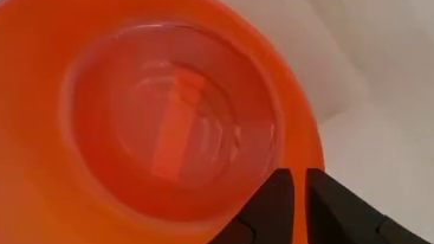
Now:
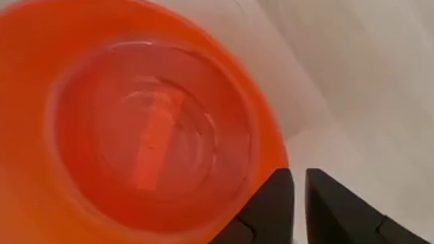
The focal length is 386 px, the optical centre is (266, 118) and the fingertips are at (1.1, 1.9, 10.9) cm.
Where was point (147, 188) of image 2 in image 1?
[167, 177]
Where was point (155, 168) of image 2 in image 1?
[175, 156]
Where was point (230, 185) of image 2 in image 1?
[254, 171]
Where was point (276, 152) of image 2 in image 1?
[304, 136]
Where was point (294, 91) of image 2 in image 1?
[330, 72]
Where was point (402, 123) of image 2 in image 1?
out of view
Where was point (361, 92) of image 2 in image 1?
[401, 72]
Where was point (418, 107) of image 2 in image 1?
out of view
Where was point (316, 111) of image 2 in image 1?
[352, 93]
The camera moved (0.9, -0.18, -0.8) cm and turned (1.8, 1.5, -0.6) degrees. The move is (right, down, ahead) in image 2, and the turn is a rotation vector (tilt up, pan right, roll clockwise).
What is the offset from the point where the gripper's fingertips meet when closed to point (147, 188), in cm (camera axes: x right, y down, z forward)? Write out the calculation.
In image 1: (167, 177)
Lens distortion: small
With the camera's turn undone = (167, 177) rotated by (-1.8, -1.5, 0.6) degrees = (155, 189)
Disparity in x = 155 - 147 = 8 px, too small to triangulate
Estimated depth ≈ 16.1 cm
Right of the camera = (x - centre x) * depth / focal length = (147 - 266) * 16.1 / 386 = -5.0 cm
Down from the camera = (y - centre y) * depth / focal length = (188 - 118) * 16.1 / 386 = 2.9 cm
Offset = (right, down, depth) - fingertips = (-5.0, 2.9, 16.1) - (1.1, 1.9, 10.9) = (-6.1, 1.0, 5.2) cm
Would the fingertips close on that exact spot? no
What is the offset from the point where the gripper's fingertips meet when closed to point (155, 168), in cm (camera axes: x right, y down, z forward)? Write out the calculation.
In image 1: (175, 156)
Lens distortion: small
With the camera's turn undone = (175, 156) rotated by (-1.8, -1.5, 0.6) degrees = (163, 168)
Disparity in x = 163 - 155 = 8 px, too small to triangulate
Estimated depth ≈ 15.9 cm
Right of the camera = (x - centre x) * depth / focal length = (155 - 266) * 15.9 / 386 = -4.6 cm
Down from the camera = (y - centre y) * depth / focal length = (168 - 118) * 15.9 / 386 = 2.1 cm
Offset = (right, down, depth) - fingertips = (-4.6, 2.1, 15.9) - (1.1, 1.9, 10.9) = (-5.7, 0.2, 5.0) cm
Would the fingertips close on that exact spot? no
